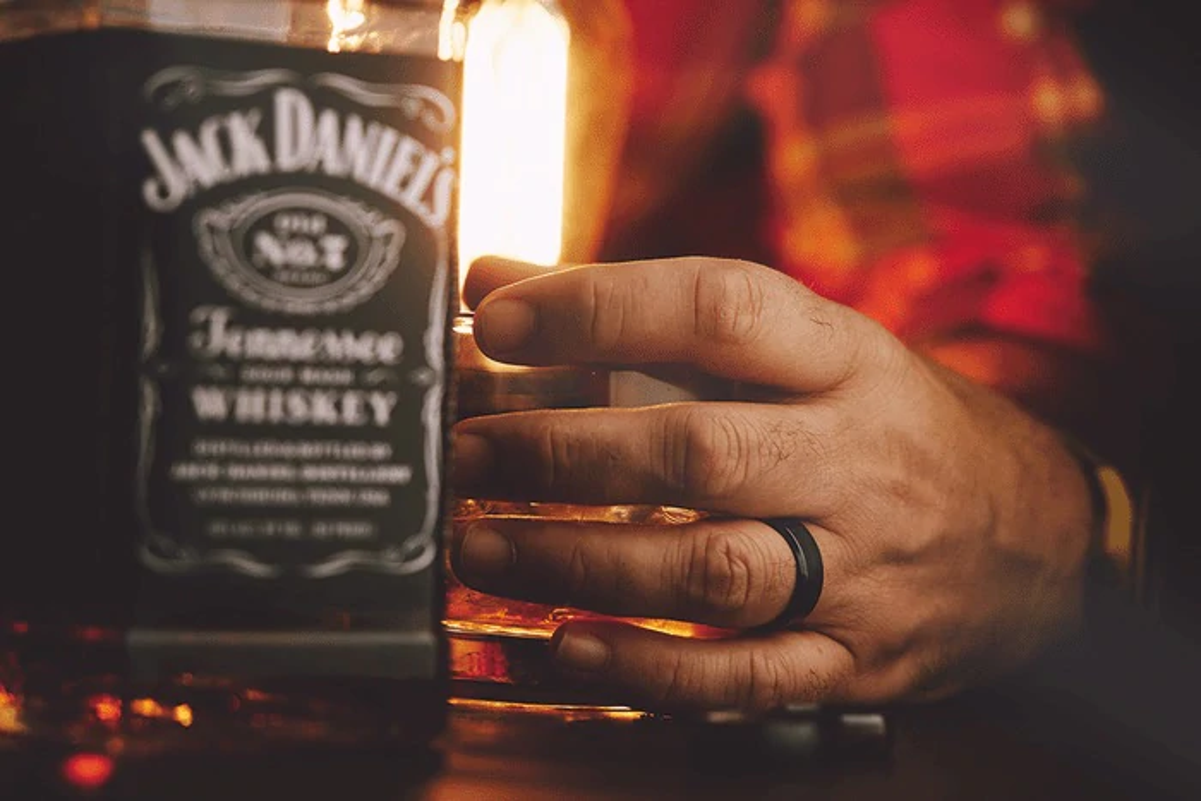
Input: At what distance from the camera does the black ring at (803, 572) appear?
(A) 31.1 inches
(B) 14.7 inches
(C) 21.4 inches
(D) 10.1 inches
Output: B
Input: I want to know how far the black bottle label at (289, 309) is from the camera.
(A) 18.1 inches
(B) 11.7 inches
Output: B
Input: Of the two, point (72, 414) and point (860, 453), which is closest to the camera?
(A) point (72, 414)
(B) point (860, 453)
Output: A
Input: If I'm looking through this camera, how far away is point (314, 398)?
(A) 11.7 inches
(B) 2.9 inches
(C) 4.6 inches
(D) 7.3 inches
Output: A
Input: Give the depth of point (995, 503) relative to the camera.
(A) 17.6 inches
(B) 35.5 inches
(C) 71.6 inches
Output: A
